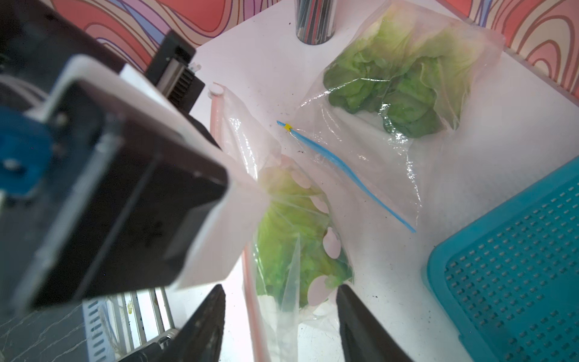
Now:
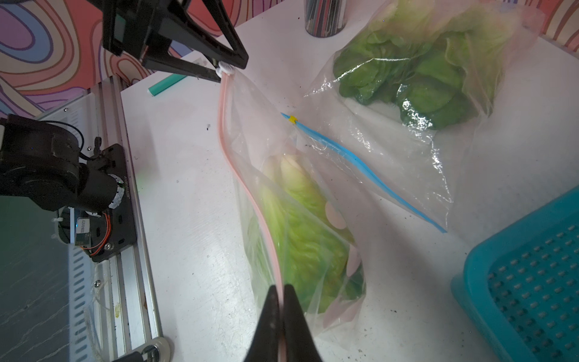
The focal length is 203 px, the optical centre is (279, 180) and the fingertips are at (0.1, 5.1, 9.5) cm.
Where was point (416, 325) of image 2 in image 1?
[393, 307]
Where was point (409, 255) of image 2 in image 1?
[388, 249]
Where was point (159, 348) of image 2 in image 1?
[172, 337]
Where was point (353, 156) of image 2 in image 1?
[341, 163]
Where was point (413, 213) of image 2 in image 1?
[391, 214]
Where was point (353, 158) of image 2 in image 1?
[341, 164]
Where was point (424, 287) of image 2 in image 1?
[399, 276]
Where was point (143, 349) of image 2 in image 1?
[158, 340]
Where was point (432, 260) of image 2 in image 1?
[407, 252]
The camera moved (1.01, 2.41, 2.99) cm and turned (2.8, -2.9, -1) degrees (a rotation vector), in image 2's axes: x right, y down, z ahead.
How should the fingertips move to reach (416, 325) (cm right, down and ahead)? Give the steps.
Same point in image 1: (393, 307)
Lens distortion: small
Without the rotation = (393, 307) rotated by (-2.8, 2.9, 1) degrees = (409, 328)
Disparity in x = 409 − 416 = -7 px, too small to triangulate
Estimated depth ≈ 22.6 cm
Right of the camera ≈ 15.3 cm
Down from the camera ≈ 15.2 cm
Offset = (right, down, depth) − fingertips = (15.3, 15.2, 22.6) − (0.1, 5.1, 9.5) = (15.2, 10.1, 13.1) cm
If I closed now, would that point be between the fingertips? no
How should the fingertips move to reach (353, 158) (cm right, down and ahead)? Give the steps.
Same point in image 1: (341, 164)
Lens distortion: small
Without the rotation = (341, 164) rotated by (-2.8, 2.9, 1) degrees = (352, 175)
Disparity in y = 175 − 158 = 17 px
Pixels from centre = 175 − 180 = -5 px
Depth = (focal length × move down − pixels from centre × move ahead) ÷ disparity = (203 × 2.41 − (-5) × 2.99) ÷ 17 = (489.23 − (-14.95)) ÷ 17 = 504.18 ÷ 17 = 29.7 cm
Right of the camera ≈ 10.7 cm
Down from the camera ≈ -3.0 cm
Offset = (right, down, depth) − fingertips = (10.7, -3.0, 29.7) − (0.1, 5.1, 9.5) = (10.6, -8.1, 20.2) cm
If I closed now, would that point be between the fingertips? no
